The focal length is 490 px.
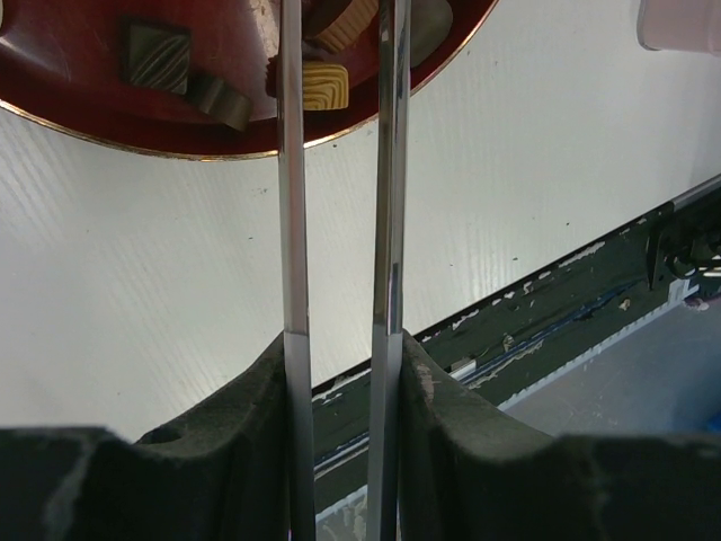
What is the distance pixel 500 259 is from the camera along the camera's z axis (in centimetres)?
35.1

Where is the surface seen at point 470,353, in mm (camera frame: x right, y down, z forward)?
(86, 65, 383)

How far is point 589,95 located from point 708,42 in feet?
0.211

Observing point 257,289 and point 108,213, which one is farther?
point 257,289

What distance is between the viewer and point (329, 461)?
363mm

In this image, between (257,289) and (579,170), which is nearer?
(257,289)

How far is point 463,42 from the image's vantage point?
0.232 metres

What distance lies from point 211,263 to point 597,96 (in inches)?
10.53

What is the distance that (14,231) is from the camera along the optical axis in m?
0.209

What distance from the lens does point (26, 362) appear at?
23.7 cm

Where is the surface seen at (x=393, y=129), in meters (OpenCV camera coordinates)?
(0.007, -0.030, 0.104)

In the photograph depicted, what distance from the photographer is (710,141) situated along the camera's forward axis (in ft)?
1.301

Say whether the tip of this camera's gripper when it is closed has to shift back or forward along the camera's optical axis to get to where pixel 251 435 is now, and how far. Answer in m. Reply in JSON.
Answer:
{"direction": "back", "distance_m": 0.077}

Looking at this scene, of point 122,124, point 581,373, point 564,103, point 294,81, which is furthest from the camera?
point 581,373

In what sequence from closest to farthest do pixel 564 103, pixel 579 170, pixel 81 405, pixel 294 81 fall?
pixel 294 81 → pixel 81 405 → pixel 564 103 → pixel 579 170

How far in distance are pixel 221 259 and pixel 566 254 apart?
10.40 inches

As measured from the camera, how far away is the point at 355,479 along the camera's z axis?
38.7 cm

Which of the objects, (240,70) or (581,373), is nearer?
(240,70)

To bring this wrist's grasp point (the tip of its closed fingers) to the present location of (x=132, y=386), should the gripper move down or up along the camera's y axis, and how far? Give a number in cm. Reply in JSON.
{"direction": "down", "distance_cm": 4.6}

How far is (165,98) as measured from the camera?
0.679 feet

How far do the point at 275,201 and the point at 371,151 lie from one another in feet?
0.195

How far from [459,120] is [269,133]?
11.8cm

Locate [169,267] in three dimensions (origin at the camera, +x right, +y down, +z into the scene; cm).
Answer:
(-9.8, -0.1, 24.7)

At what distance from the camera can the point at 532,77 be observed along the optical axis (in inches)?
11.48

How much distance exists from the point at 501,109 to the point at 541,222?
0.097 m

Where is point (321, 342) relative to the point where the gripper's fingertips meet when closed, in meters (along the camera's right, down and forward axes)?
(-0.020, 0.027, 0.164)

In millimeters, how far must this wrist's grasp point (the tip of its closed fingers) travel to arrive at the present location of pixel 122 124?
131
